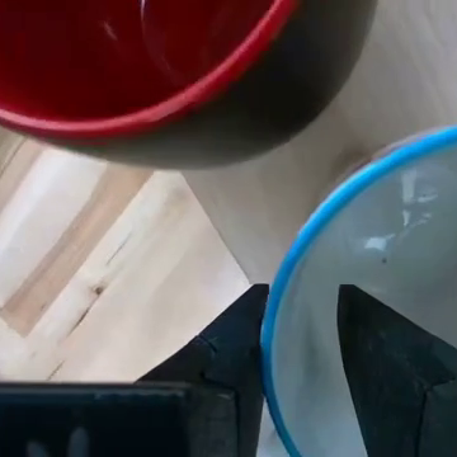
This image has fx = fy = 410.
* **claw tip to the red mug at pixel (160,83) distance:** 0.11m.
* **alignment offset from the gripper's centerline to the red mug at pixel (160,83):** Left: 0.06m / up: 0.06m.
